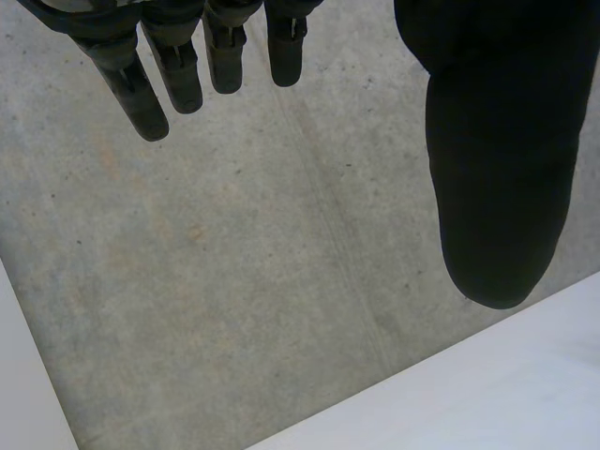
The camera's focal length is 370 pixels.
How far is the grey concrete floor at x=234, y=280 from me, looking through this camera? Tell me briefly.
About 0.695 m.
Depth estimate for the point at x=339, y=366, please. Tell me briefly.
It's about 0.722 m away.
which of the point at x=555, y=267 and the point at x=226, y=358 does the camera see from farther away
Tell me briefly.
The point at x=555, y=267.
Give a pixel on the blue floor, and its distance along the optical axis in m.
I don't see a blue floor.
